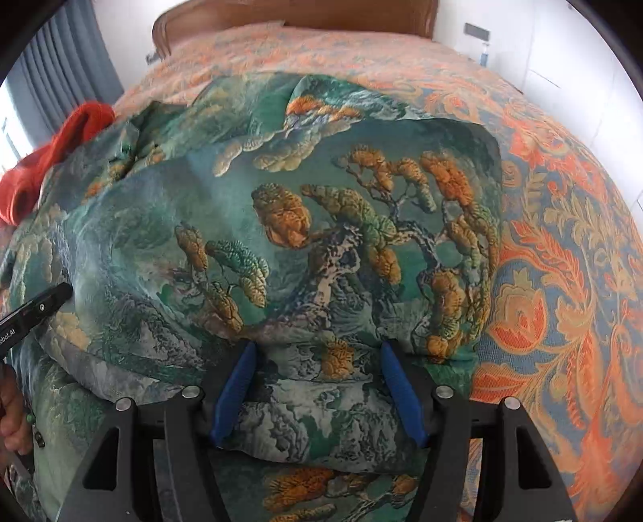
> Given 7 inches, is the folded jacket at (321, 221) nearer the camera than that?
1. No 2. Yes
2.
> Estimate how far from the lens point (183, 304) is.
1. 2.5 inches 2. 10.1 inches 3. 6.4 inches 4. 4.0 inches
4.
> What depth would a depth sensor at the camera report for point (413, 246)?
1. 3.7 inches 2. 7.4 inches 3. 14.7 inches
1.
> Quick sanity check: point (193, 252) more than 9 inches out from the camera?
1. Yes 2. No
2.
